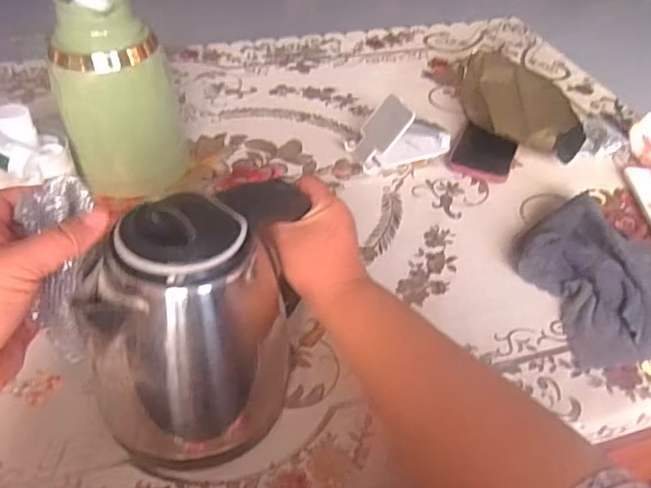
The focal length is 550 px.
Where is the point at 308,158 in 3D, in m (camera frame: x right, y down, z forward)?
(-0.023, -0.113, 0.728)

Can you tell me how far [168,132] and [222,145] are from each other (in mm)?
106

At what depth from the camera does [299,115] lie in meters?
0.81

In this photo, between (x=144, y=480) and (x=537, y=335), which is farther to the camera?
(x=537, y=335)

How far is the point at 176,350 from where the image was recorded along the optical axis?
1.277 feet

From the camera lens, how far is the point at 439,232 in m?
0.65

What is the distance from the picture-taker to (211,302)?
0.38 metres

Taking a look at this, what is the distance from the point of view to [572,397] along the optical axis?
1.639 ft

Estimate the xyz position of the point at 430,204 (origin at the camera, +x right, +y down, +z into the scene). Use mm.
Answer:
(130, -49, 681)

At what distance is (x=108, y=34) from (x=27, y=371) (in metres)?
0.34

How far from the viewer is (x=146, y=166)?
666 millimetres

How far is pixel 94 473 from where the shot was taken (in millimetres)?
440

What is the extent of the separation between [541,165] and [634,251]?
198 mm

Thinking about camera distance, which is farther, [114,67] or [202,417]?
[114,67]

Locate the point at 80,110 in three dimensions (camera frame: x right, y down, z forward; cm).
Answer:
(-26.6, -14.6, 60.7)

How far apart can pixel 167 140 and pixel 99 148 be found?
0.07 m

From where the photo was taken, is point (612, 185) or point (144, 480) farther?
point (612, 185)

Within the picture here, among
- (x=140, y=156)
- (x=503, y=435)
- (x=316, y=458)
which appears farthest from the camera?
(x=140, y=156)

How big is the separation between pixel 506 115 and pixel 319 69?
33.2 cm

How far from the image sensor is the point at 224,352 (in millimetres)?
406

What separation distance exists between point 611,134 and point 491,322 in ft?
1.25

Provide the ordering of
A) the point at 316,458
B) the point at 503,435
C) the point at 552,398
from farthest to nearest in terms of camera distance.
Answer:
the point at 552,398 > the point at 316,458 > the point at 503,435

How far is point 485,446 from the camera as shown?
32.0 centimetres
